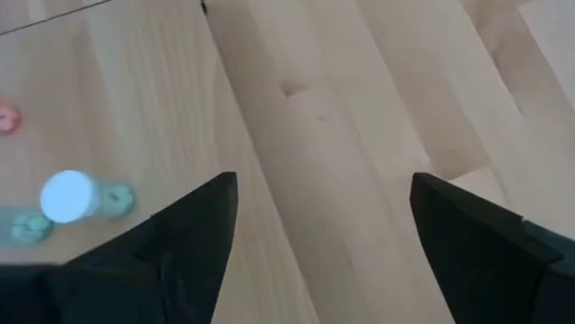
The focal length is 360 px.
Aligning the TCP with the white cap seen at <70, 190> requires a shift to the left.
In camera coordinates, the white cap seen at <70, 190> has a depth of 0.184m.
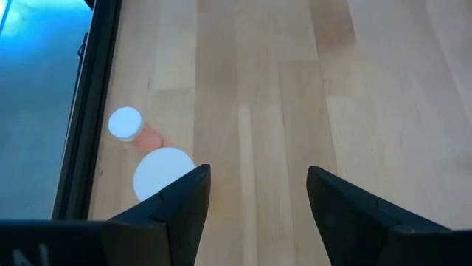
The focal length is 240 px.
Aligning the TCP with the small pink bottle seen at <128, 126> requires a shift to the left.
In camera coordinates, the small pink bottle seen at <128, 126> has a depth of 0.185m.
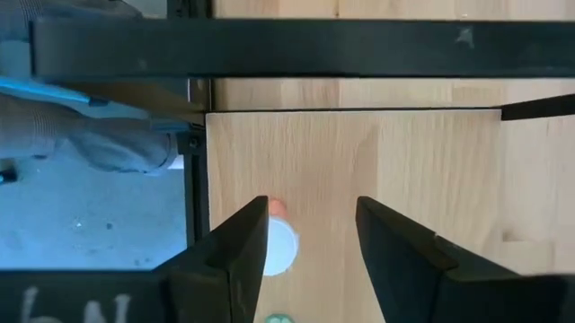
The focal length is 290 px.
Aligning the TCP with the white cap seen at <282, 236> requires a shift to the left.
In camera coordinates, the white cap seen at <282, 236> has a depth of 0.128m.
